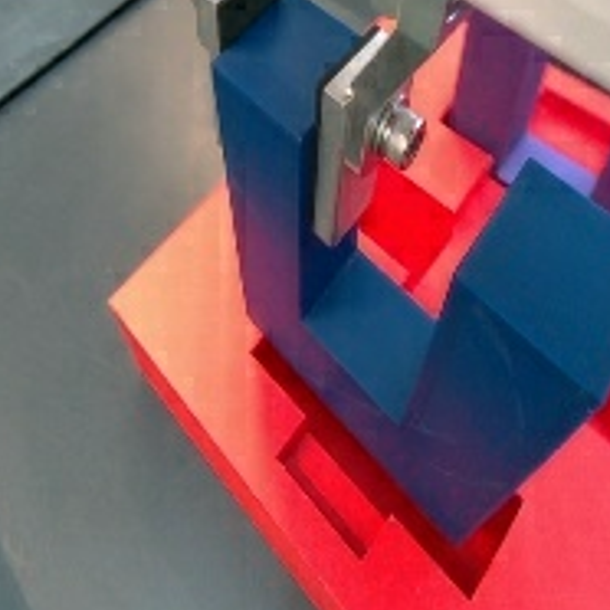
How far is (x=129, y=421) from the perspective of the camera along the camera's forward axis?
25.9cm

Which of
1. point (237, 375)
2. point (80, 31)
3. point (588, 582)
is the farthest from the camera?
point (80, 31)

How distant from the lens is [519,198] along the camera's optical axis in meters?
0.11

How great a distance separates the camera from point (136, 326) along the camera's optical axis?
219 millimetres

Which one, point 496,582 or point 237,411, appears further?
point 237,411

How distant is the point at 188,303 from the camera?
0.734 feet

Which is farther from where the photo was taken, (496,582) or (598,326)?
(496,582)

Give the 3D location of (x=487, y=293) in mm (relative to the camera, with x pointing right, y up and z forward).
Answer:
(35, 2, 103)

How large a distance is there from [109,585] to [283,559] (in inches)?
3.17

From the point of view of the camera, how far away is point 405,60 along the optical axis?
10.9 cm

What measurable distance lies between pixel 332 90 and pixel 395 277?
0.13m

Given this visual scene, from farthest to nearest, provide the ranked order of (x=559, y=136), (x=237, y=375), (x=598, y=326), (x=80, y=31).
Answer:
(x=80, y=31)
(x=559, y=136)
(x=237, y=375)
(x=598, y=326)

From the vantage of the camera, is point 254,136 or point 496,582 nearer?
point 254,136

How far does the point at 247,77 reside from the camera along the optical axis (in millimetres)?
126

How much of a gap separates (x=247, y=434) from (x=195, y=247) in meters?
0.07

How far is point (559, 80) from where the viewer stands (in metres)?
0.27

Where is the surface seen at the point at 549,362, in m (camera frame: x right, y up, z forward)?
(0.045, -0.008, 0.099)

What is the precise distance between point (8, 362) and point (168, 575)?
133mm

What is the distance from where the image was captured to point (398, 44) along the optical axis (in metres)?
0.11

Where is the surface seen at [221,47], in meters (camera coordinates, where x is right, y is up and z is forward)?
(-0.022, 0.050, 0.129)

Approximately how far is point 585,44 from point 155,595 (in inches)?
8.86

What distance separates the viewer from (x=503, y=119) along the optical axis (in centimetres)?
24.2

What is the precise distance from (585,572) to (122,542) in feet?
0.61
